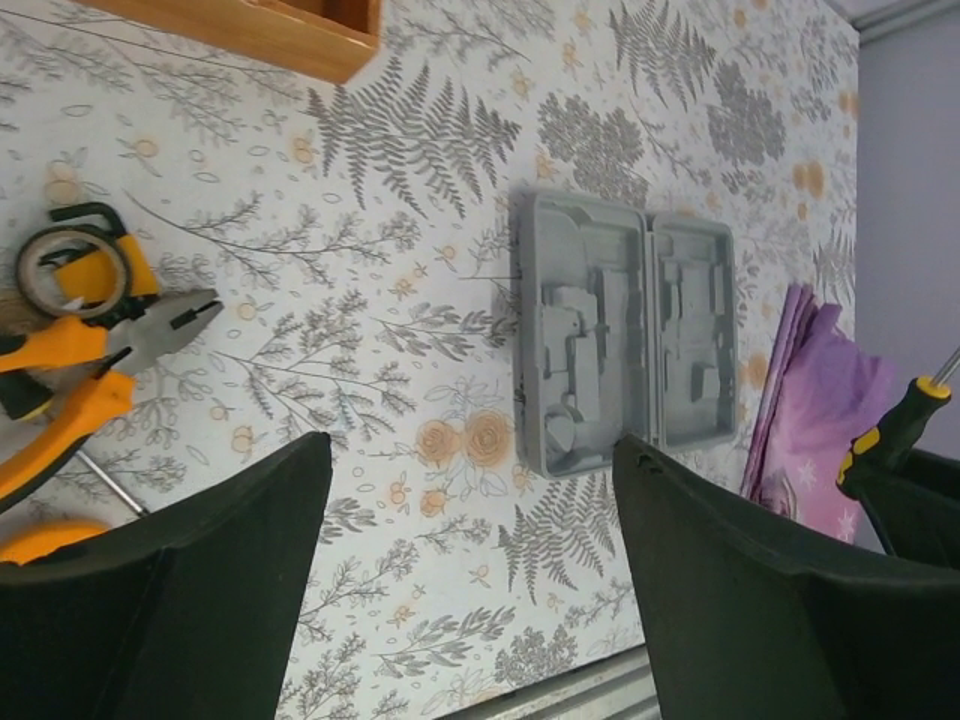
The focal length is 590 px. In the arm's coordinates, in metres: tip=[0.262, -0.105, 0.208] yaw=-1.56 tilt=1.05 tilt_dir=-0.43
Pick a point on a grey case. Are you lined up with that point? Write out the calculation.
Grey case: pixel (627, 323)
Going straight down, the gripper lands at: (249, 411)
Gap right in the image ≈ 0.292 m
Gap up in the image ≈ 0.064 m
Image right, in the arm's axes = (cos(yaw), sin(yaw)) = (cos(-1.56), sin(-1.56)) = (0.011, -1.000)
Image up, in the arm's axes = (-sin(yaw), cos(yaw)) = (1.000, 0.011)
Move = gap right × image right + gap up × image up = 0.292 × (0.011, -1.000) + 0.064 × (1.000, 0.011) = (0.067, -0.291) m
Goal = tip + move = (0.262, -0.105) + (0.067, -0.291) = (0.329, -0.396) m
Length of the move = √(0.067² + (-0.291)²) = 0.299 m
Lined up (within 0.02 m)? 0.299 ≥ 0.02, so no
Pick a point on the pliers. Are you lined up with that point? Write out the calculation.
Pliers: pixel (131, 345)
Going straight down, the gripper lands at: (249, 411)
Gap right in the image ≈ -0.057 m
Gap up in the image ≈ 0.032 m
Image right, in the arm's axes = (cos(yaw), sin(yaw)) = (cos(-1.56), sin(-1.56)) = (0.011, -1.000)
Image up, in the arm's axes = (-sin(yaw), cos(yaw)) = (1.000, 0.011)
Move = gap right × image right + gap up × image up = -0.057 × (0.011, -1.000) + 0.032 × (1.000, 0.011) = (0.031, 0.057) m
Goal = tip + move = (0.262, -0.105) + (0.031, 0.057) = (0.293, -0.048) m
Length of the move = √(0.031² + 0.057²) = 0.065 m
Lined up (within 0.02 m)? 0.065 ≥ 0.02, so no
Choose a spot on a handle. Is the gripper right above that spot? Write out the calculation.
Handle: pixel (68, 344)
Going straight down, the gripper lands at: (249, 411)
Gap right in the image ≈ -0.081 m
Gap up in the image ≈ 0.031 m
Image right, in the arm's axes = (cos(yaw), sin(yaw)) = (cos(-1.56), sin(-1.56)) = (0.011, -1.000)
Image up, in the arm's axes = (-sin(yaw), cos(yaw)) = (1.000, 0.011)
Move = gap right × image right + gap up × image up = -0.081 × (0.011, -1.000) + 0.031 × (1.000, 0.011) = (0.030, 0.081) m
Goal = tip + move = (0.262, -0.105) + (0.030, 0.081) = (0.292, -0.024) m
Length of the move = √(0.030² + 0.081²) = 0.086 m
Lined up (within 0.02 m)? 0.086 ≥ 0.02, so no
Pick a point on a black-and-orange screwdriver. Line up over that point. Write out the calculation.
Black-and-orange screwdriver: pixel (881, 449)
Going straight down, the gripper lands at: (249, 411)
Gap right in the image ≈ 0.266 m
Gap up in the image ≈ -0.020 m
Image right, in the arm's axes = (cos(yaw), sin(yaw)) = (cos(-1.56), sin(-1.56)) = (0.011, -1.000)
Image up, in the arm's axes = (-sin(yaw), cos(yaw)) = (1.000, 0.011)
Move = gap right × image right + gap up × image up = 0.266 × (0.011, -1.000) + (-0.020) × (1.000, 0.011) = (-0.017, -0.266) m
Goal = tip + move = (0.262, -0.105) + (-0.017, -0.266) = (0.245, -0.371) m
Length of the move = √((-0.017)² + (-0.266)²) = 0.267 m
Lined up before moving (within 0.02 m)? 0.267 ≥ 0.02, so no
